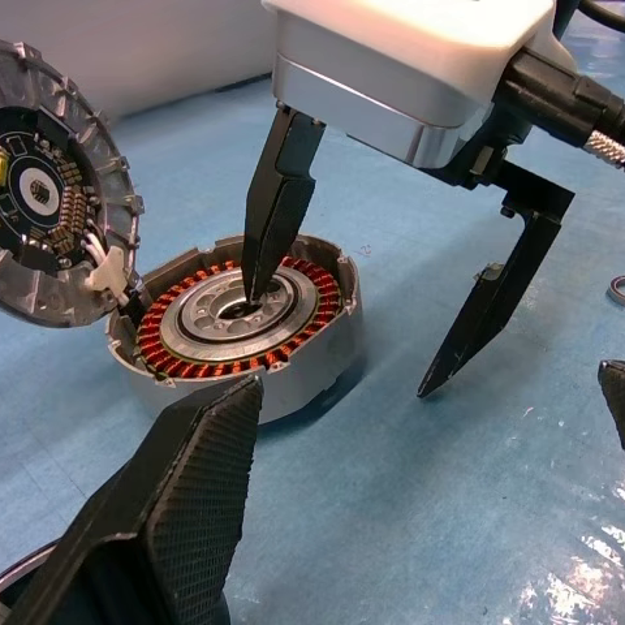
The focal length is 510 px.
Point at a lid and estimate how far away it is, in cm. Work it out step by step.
Position in the image: (47, 179)
Edges: (54, 69), (54, 326)
Span in pixels = 326 - 69 = 257 px
Actual span ≈ 8.9 cm
Depth = focal length · actual span / span in pixels = 510 · 8.9 / 257 = 17.7 cm
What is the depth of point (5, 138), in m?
0.156
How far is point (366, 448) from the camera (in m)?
0.199
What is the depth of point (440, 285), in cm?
27.4
